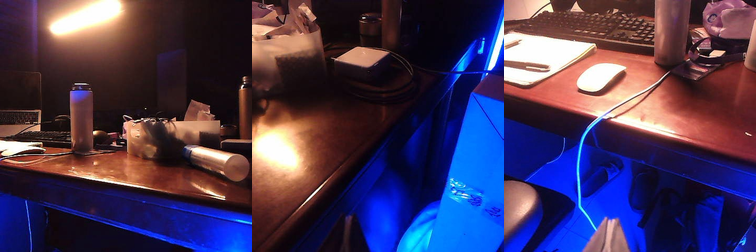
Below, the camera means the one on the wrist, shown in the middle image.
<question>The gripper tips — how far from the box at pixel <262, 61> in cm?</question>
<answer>My estimate: 32.3 centimeters.</answer>
